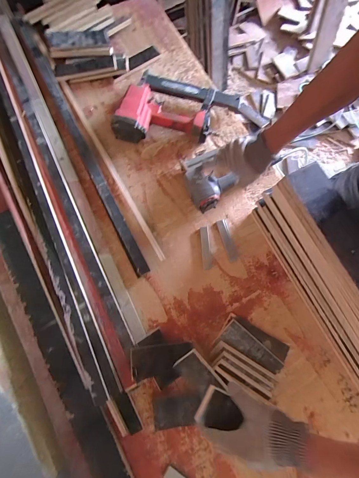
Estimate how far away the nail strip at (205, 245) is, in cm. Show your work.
Endpoints: (203, 226), (209, 269)
Real size ≈ 11.3 cm
Apparent size = sqrt((209 - 203)^2 + (269 - 226)^2) = 43 px
Focal length ≈ 240 px
Distance = focal length * real size / apparent size = 240 * 11.3 / 43 = 63.1 cm
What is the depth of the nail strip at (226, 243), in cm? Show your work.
Endpoints: (220, 220), (235, 261)
Real size ≈ 11.6 cm
Apparent size = sqrt((235 - 220)^2 + (261 - 220)^2) = 44 px
Distance = focal length * real size / apparent size = 240 * 11.6 / 44 = 63.3 cm
